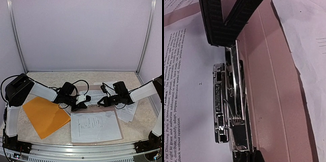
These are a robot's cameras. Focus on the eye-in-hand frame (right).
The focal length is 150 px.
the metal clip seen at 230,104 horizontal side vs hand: left
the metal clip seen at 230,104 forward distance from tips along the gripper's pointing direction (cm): 3.1
